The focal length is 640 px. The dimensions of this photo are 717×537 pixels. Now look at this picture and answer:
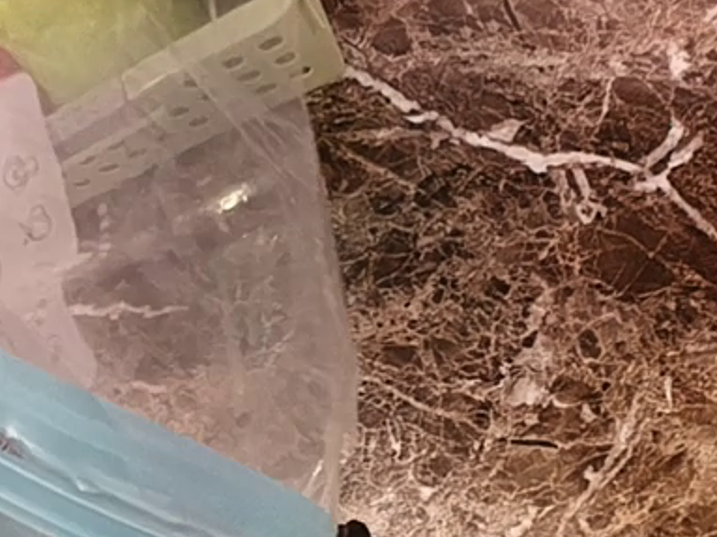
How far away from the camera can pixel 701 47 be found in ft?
0.706

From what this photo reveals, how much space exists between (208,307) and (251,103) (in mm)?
81

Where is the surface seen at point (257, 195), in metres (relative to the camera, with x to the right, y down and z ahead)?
(-0.040, -0.029, 0.249)

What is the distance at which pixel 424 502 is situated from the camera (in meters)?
0.228

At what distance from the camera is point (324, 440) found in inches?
9.33

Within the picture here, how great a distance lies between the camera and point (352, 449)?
0.774 ft

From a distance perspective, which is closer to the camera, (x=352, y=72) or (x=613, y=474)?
(x=613, y=474)

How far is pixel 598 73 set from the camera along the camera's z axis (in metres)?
0.225

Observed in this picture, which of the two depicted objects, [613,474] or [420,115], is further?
[420,115]

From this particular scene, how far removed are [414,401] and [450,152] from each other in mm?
93

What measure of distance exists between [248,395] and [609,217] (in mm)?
150

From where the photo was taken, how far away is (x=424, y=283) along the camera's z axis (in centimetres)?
23.5

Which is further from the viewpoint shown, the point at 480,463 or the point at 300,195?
the point at 300,195

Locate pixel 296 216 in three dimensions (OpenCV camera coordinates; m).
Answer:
(-0.024, -0.020, 0.248)

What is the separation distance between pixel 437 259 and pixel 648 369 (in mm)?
88

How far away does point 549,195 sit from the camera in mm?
227

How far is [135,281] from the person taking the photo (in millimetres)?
245

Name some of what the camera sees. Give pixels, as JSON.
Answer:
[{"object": "basket", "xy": [225, 83]}]
